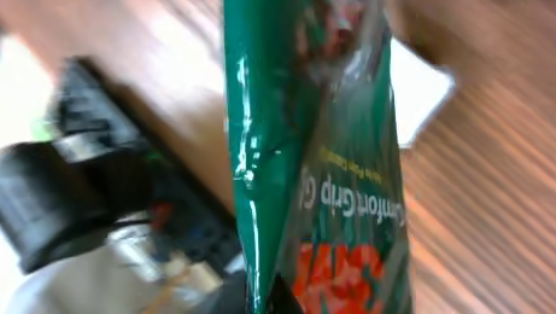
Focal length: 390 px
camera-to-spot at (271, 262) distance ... 7.4 centimeters
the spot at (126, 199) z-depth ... 29.3 centimeters
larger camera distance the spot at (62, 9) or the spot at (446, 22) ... The spot at (62, 9)
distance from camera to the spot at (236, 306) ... 7.3 centimeters
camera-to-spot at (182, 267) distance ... 38.1 centimeters
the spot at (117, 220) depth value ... 29.0 centimeters
